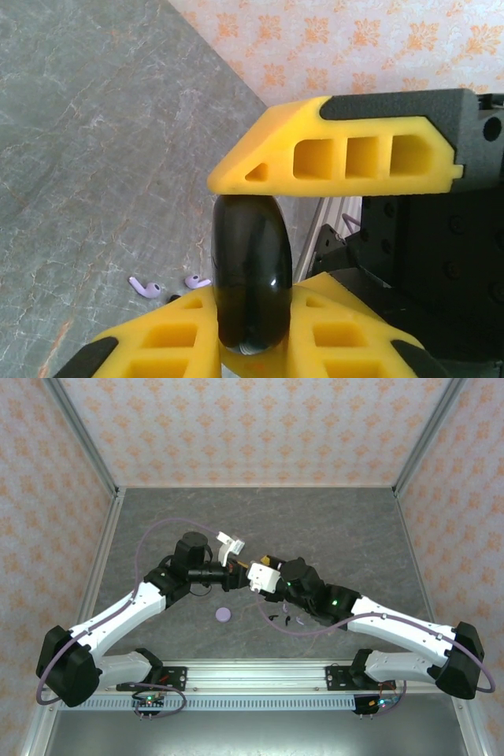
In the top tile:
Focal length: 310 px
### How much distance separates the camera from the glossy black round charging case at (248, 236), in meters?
0.075 m

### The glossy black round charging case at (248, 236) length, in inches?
1.6 in

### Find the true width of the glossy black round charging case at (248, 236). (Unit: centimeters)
1.9 cm

